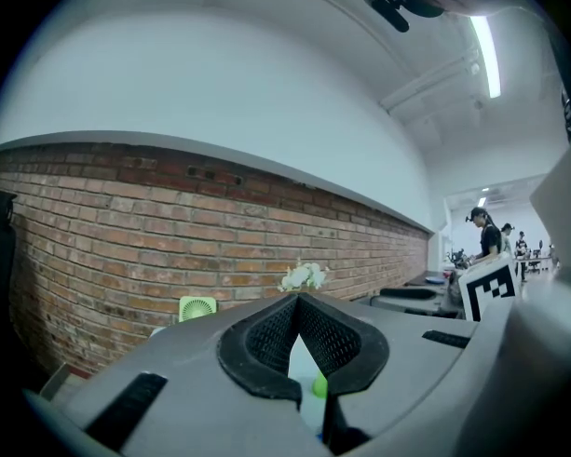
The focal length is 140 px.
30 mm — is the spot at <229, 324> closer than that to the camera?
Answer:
No
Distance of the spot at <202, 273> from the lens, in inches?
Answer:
19.1 in
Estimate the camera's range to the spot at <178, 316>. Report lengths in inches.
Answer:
16.6 in
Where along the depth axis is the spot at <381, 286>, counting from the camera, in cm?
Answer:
97.3 cm
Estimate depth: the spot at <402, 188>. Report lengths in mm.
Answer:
1009 mm
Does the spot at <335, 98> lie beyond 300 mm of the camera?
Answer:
Yes
